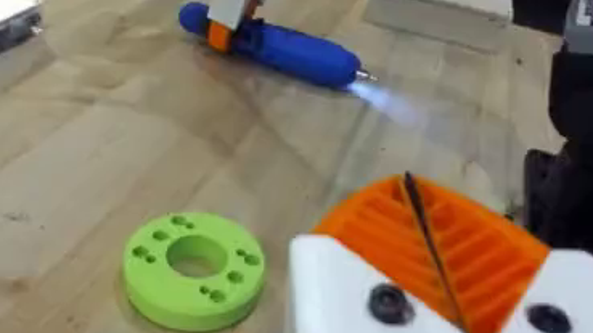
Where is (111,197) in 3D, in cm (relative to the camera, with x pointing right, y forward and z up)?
(-13.5, 42.0, -2.2)

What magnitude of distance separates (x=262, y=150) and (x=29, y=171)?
18.7cm

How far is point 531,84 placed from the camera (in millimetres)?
717

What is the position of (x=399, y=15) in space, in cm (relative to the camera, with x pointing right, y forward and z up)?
(13.8, 79.5, 20.4)

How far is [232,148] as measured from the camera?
1.632 ft

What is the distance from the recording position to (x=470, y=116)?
622 mm

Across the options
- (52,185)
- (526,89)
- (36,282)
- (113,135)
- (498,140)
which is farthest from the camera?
(526,89)

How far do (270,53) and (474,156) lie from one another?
230 millimetres

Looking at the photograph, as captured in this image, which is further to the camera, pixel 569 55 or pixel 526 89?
pixel 526 89

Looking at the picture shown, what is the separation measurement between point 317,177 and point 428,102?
0.684ft

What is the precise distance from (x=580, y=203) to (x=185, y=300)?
306mm

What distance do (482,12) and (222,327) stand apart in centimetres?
60.0

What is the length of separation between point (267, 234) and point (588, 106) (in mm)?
241

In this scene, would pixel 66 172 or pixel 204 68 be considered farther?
pixel 204 68

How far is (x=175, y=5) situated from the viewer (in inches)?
28.87

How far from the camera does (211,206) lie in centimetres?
43.0

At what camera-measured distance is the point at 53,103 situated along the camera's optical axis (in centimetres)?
50.4

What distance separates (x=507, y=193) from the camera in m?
0.514

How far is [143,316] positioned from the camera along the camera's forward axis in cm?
34.0

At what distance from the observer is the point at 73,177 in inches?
16.89

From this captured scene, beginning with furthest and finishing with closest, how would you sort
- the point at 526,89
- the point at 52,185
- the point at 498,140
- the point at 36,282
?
1. the point at 526,89
2. the point at 498,140
3. the point at 52,185
4. the point at 36,282

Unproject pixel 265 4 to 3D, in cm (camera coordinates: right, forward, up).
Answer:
(-4.2, 79.3, 22.1)

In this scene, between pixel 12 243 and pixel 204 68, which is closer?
pixel 12 243
